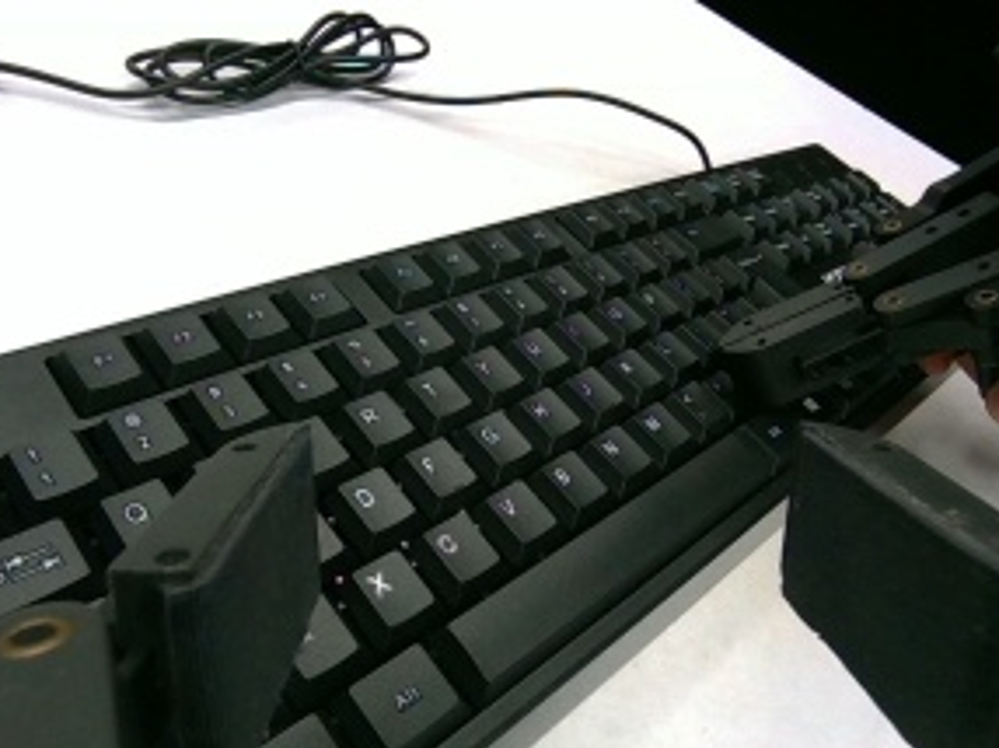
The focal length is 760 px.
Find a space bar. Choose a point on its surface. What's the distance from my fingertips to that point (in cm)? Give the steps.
Where the fingertips would meet: at (557, 470), depth ≈ 11.4 cm
Space bar: at (515, 627), depth ≈ 16.0 cm
Forward = object depth - fingertip depth = 16.0 - 11.4 = 4.6 cm
Right of the fingertips ≈ -0.5 cm
Down from the fingertips ≈ 3.6 cm
Straight-line distance = √(forward² + right² + down²) = √(4.6² + (-0.5)² + 3.6²) = 5.9 cm
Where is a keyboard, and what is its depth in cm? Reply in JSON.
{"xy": [550, 463], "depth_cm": 19.0}
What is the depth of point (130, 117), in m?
0.27
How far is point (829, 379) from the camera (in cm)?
22.4
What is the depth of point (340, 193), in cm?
27.8
